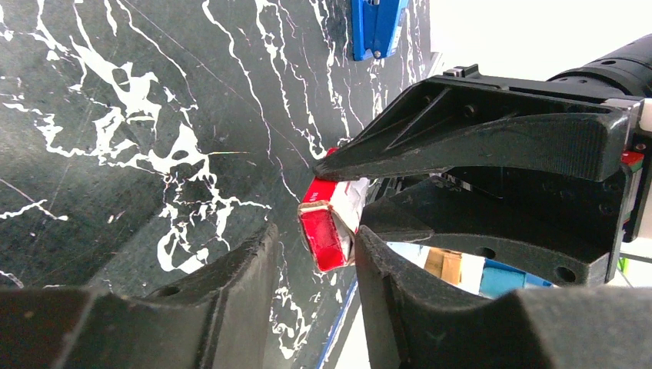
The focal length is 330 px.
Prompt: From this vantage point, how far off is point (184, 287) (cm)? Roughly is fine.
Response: It's about 8 cm away.

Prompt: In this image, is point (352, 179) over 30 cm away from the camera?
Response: nope

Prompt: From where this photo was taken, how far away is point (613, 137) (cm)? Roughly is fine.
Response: About 10 cm.

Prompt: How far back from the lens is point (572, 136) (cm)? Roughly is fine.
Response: 11 cm, roughly.

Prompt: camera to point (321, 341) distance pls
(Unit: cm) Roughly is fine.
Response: Looks like 37 cm.

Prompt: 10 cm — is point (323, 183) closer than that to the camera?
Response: nope

